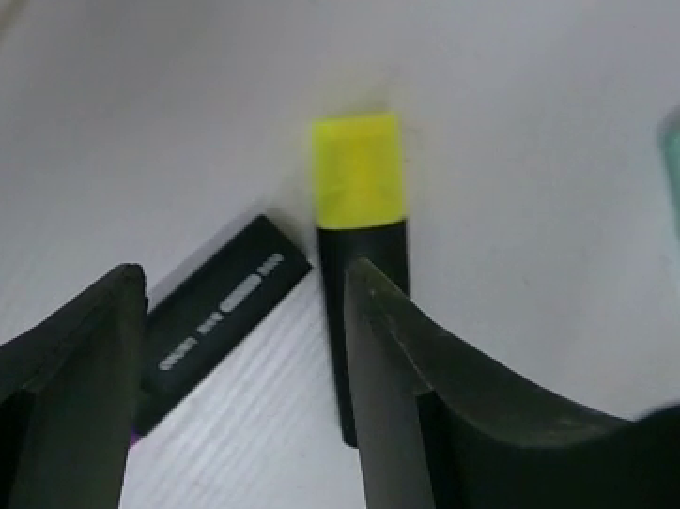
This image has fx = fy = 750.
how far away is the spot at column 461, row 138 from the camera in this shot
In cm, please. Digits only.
23.3
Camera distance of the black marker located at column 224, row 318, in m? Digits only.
0.219
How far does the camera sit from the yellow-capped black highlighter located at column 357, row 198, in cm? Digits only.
21.6
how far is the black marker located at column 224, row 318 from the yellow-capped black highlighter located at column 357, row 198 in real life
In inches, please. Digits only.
2.1
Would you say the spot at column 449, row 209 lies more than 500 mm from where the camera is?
No.
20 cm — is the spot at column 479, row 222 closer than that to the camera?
No.
